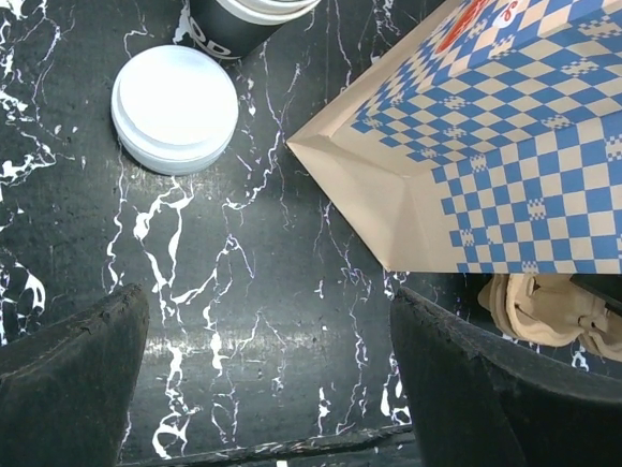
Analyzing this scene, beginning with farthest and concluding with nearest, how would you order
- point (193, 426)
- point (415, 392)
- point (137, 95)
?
point (193, 426), point (137, 95), point (415, 392)

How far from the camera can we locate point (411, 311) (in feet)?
0.419

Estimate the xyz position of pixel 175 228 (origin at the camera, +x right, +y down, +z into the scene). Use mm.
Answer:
(-108, -4, 360)

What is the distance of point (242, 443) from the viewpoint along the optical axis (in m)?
0.381

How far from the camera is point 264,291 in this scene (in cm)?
38.9

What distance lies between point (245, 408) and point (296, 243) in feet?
0.478

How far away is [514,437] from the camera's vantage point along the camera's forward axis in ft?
0.245

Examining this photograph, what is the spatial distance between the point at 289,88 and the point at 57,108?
0.185 meters

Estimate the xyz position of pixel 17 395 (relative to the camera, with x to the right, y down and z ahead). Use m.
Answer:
(-0.047, 0.026, 0.070)

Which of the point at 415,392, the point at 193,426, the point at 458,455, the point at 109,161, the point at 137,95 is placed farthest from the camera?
the point at 193,426

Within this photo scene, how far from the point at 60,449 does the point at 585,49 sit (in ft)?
0.711

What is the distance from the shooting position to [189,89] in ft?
1.070

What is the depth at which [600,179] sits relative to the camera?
238 mm

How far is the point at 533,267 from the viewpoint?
0.279 m

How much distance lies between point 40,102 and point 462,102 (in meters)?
0.285

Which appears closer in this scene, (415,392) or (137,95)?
(415,392)

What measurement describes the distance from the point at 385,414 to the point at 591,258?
25.9 cm

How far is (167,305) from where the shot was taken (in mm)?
357

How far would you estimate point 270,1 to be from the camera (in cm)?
26.1

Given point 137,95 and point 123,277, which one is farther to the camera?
point 123,277

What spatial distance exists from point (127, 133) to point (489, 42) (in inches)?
9.00

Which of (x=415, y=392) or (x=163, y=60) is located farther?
(x=163, y=60)

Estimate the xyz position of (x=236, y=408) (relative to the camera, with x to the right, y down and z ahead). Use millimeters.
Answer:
(-62, 145, 379)
